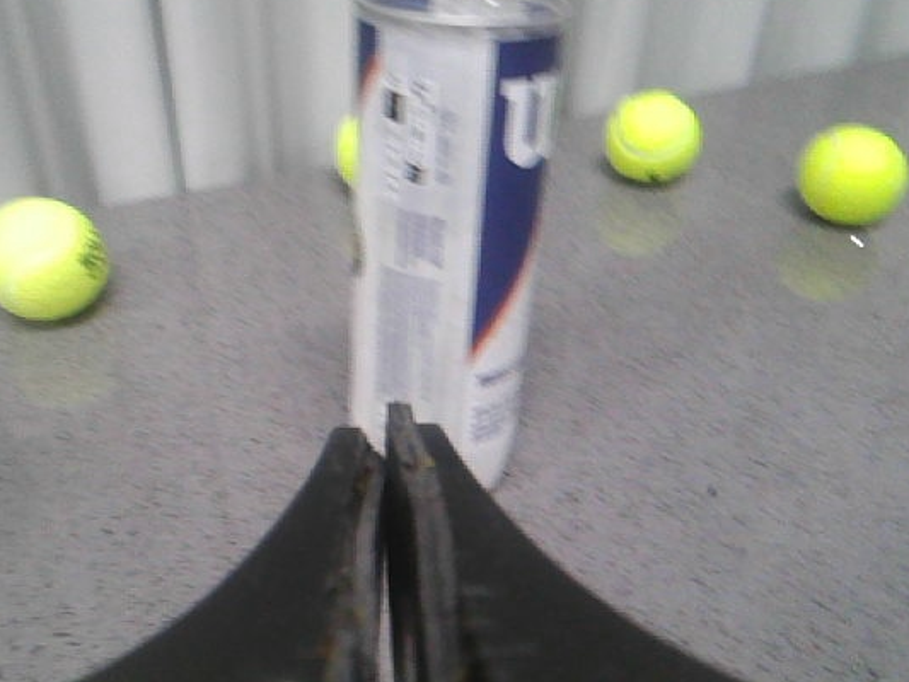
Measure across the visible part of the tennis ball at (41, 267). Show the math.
True span ≈ 6.7 cm
Opposite edges: (41, 198), (41, 319)
Span in the image = 319 - 198 = 121 px
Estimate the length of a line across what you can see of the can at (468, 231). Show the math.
True span ≈ 6.3 cm
Opposite edges: (359, 223), (536, 236)
Span in the image = √((536 - 359)² + (236 - 223)²) = 177 px
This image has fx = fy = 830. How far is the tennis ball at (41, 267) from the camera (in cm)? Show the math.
Depth = focal length × true span / span in the image = 830 × 6.7 / 121 = 46.0 cm
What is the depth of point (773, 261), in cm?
53.6
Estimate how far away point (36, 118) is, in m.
0.56
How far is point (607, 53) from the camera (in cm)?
76.1
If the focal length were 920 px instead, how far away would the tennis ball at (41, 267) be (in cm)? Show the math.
Depth = focal length × true span / span in the image = 920 × 6.7 / 121 = 50.9 cm
